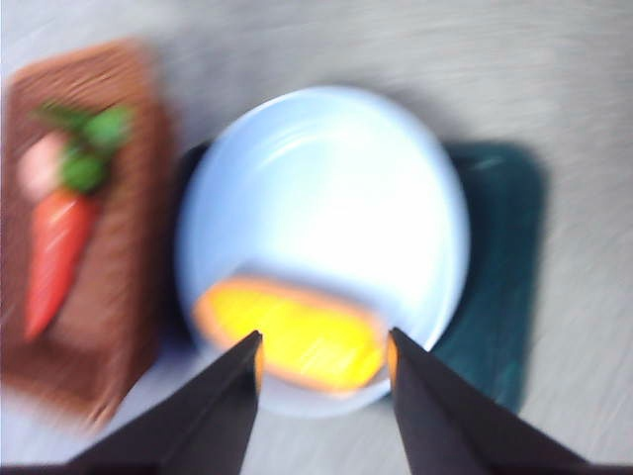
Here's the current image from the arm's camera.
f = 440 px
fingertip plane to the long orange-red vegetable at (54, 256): 24.3 cm
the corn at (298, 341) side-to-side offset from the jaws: 1.5 cm left
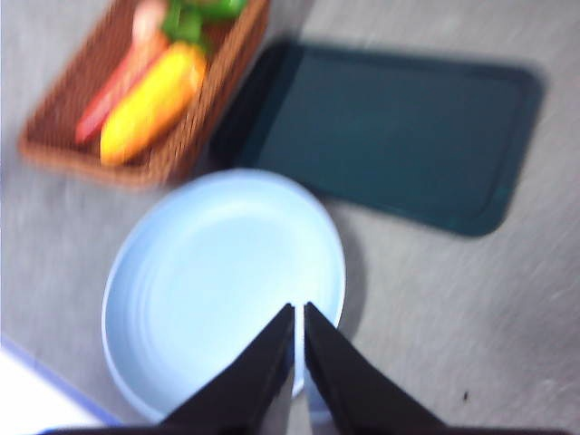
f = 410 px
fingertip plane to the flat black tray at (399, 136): 24.0 cm
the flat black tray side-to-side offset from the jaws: 8.5 cm right
